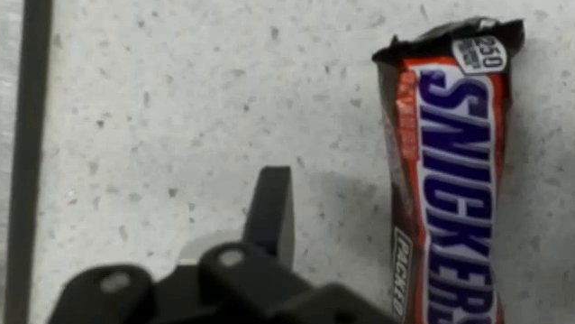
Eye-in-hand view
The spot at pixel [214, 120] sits 18 cm from the camera.
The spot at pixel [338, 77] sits 18 cm from the camera.
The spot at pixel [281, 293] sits 10 cm from the camera.
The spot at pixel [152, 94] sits 18 cm from the camera.
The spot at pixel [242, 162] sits 19 cm from the camera.
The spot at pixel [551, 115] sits 17 cm from the camera.
